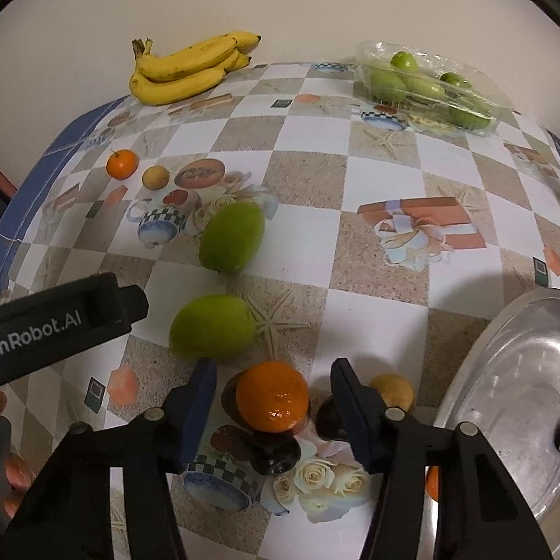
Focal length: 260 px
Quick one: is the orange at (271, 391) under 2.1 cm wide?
No.
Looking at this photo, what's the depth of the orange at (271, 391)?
11.8 cm.
